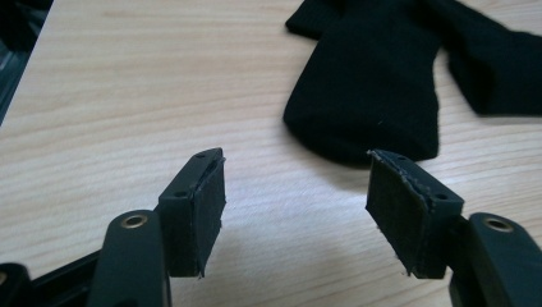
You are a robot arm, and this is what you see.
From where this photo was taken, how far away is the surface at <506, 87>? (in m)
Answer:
0.170 metres
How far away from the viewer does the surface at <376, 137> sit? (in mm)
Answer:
134 millimetres
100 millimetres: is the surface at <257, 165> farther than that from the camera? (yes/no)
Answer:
Yes
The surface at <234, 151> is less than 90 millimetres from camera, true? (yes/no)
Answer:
No
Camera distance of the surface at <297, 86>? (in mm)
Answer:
163 millimetres
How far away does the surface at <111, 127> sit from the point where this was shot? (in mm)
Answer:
147 millimetres
